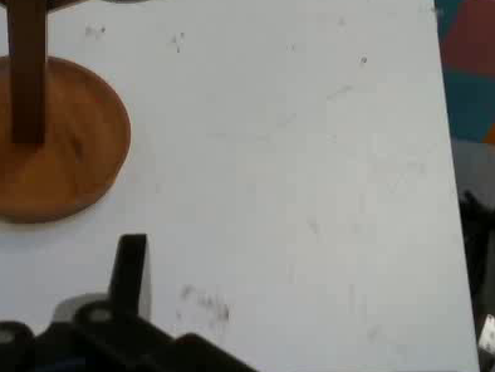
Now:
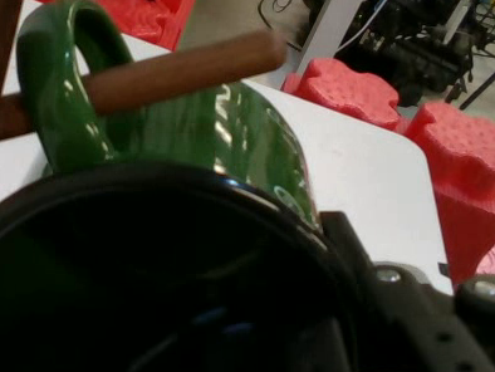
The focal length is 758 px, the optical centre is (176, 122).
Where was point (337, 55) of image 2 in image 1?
out of view
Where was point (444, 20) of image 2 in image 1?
out of view
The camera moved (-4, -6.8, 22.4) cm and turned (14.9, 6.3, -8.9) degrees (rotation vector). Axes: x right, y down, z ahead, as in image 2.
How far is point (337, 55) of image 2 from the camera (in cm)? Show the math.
Match in image 1: out of view, so can't triangulate
Depth ≈ 213.9 cm
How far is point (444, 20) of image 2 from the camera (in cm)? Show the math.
Match in image 1: out of view, so can't triangulate
Depth ≈ 212.2 cm
